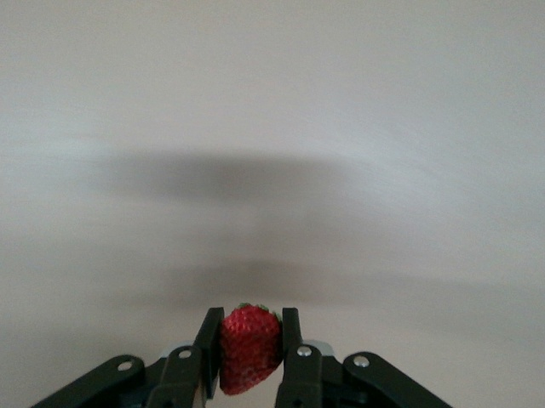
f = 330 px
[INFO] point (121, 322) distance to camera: 0.257 metres
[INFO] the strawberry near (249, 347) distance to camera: 0.133 metres
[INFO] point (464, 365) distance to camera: 0.234 metres
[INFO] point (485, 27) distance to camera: 0.213 metres
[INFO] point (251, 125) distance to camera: 0.233 metres
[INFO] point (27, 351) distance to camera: 0.268 metres
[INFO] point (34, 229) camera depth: 0.257 metres
